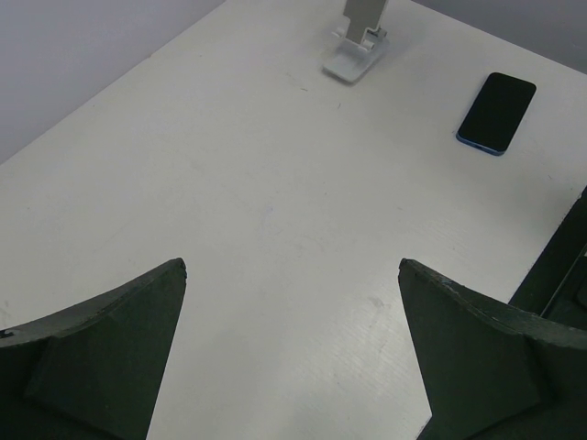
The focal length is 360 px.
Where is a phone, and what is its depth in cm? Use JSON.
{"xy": [490, 126], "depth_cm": 51.5}
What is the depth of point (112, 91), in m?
0.622
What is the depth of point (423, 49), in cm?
60.2
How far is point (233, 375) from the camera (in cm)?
40.6
